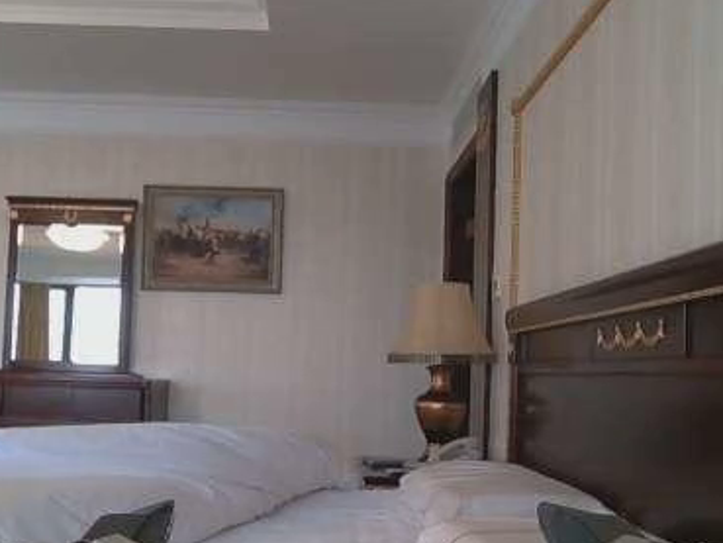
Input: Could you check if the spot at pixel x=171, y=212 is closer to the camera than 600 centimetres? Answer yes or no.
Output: Yes
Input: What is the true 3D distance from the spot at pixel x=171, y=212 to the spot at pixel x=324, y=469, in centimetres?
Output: 253.3 centimetres
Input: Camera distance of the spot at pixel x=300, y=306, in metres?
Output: 4.318 metres
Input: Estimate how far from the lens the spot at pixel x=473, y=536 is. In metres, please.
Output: 1.263 metres
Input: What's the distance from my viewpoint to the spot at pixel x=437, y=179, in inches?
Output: 175.8 inches
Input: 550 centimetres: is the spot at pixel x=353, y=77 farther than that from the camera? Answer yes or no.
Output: No
